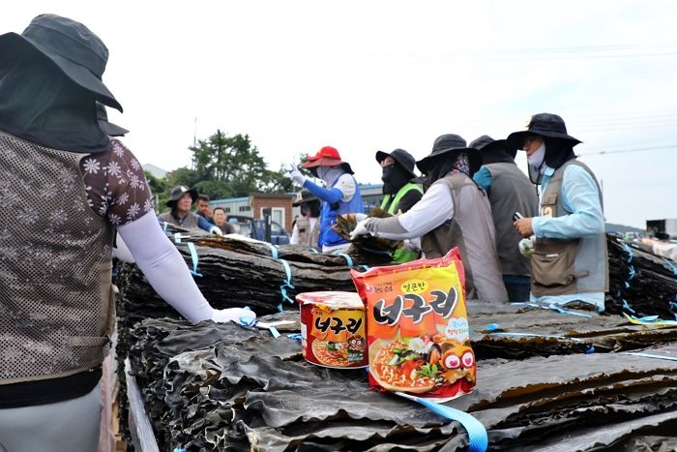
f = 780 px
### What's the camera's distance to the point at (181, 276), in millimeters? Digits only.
1854

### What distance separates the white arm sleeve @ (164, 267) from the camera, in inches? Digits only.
72.3

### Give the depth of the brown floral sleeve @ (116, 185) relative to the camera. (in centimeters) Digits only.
171.4

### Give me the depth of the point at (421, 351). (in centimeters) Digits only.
135.8

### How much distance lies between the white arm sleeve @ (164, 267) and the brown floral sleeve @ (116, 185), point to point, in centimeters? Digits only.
23.8

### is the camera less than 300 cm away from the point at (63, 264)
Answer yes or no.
Yes.

